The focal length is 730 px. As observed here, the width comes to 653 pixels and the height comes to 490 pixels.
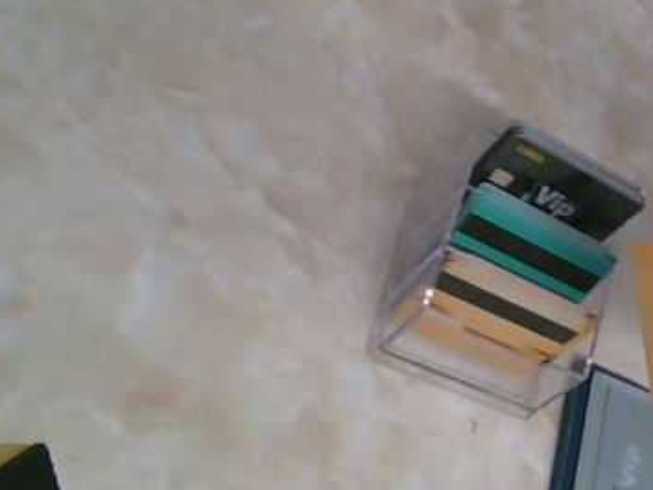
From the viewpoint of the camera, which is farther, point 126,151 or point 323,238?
point 323,238

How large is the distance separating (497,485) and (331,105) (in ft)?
0.738

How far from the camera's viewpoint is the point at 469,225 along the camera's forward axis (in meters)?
0.353

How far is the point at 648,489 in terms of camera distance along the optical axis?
408 millimetres

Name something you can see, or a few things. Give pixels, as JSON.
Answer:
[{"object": "clear plastic box", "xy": [438, 345]}]

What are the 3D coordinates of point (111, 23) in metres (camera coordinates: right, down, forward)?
(-0.105, -0.110, 0.367)

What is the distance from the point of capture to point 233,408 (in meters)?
0.340

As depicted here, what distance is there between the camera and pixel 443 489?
0.369 m

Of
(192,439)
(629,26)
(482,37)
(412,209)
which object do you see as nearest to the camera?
(192,439)

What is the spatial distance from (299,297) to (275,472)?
0.083 m

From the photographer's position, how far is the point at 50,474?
0.101 metres

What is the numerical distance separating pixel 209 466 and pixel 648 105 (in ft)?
1.318

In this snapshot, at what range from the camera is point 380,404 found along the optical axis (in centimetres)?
36.8

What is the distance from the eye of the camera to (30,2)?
35.4 cm

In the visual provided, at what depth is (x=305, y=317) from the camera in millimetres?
365

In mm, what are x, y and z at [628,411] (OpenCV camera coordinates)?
(180, 100, 418)

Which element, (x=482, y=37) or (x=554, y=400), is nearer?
(x=554, y=400)

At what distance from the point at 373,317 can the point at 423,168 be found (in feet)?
0.316
